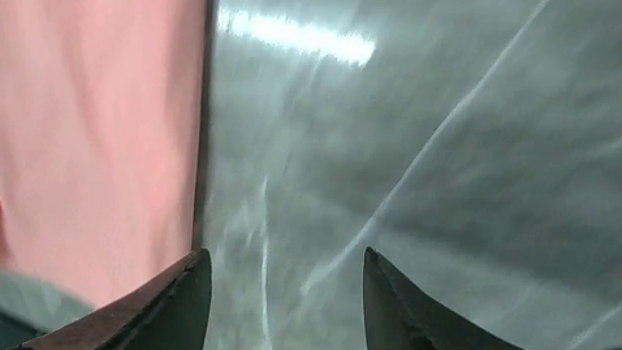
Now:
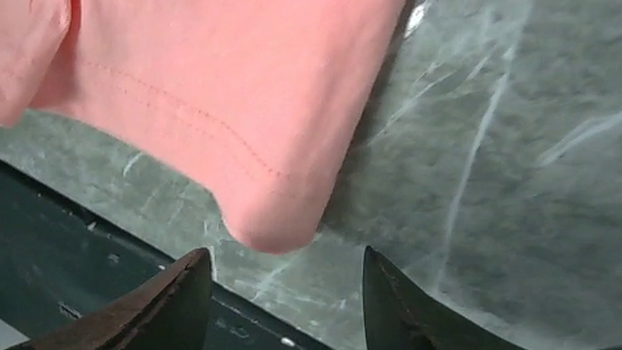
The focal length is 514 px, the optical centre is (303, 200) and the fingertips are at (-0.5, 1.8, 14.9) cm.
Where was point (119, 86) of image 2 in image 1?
[36, 249]
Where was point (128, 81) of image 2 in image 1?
[43, 247]
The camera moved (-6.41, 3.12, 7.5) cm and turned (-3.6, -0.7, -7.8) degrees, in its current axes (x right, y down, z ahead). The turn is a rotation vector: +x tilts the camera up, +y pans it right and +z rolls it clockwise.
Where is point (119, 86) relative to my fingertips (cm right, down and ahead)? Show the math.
In image 1: (36, 249)
Lens distortion: small
Without the rotation = (36, 249) rotated by (3.6, 0.7, 7.8) degrees = (42, 181)
Parallax in y = 181 - 86 = 95 px
Pixels from centre = 181 - 200 = -19 px
Depth = (focal length · move down - pixels from centre · move ahead) / parallax = (514 · 3.12 - (-19) · 7.5) / 95 = (1603.68 - (-142.5)) / 95 = 1746.18 / 95 = 18.4 cm
Right of the camera = (x - centre x) · depth / focal length = (119 - 303) · 18.4 / 514 = -6.6 cm
Down from the camera = (y - centre y) · depth / focal length = (86 - 200) · 18.4 / 514 = -4.1 cm
Offset = (right, down, depth) - fingertips = (-6.6, -4.1, 18.4) - (-0.5, 1.8, 14.9) = (-6.1, -5.9, 3.5) cm
Between the fingers? no
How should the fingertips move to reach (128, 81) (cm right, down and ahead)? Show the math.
In image 1: (43, 247)
Lens distortion: small
Without the rotation = (43, 247) rotated by (3.6, 0.7, 7.8) degrees = (49, 180)
Parallax in y = 180 - 81 = 99 px
Pixels from centre = 180 - 200 = -20 px
Depth = (focal length · move down - pixels from centre · move ahead) / parallax = (514 · 3.12 - (-20) · 7.5) / 99 = (1603.68 - (-150)) / 99 = 1753.68 / 99 = 17.7 cm
Right of the camera = (x - centre x) · depth / focal length = (128 - 303) · 17.7 / 514 = -6.0 cm
Down from the camera = (y - centre y) · depth / focal length = (81 - 200) · 17.7 / 514 = -4.1 cm
Offset = (right, down, depth) - fingertips = (-6.0, -4.1, 17.7) - (-0.5, 1.8, 14.9) = (-5.5, -5.9, 2.8) cm
Between the fingers? no
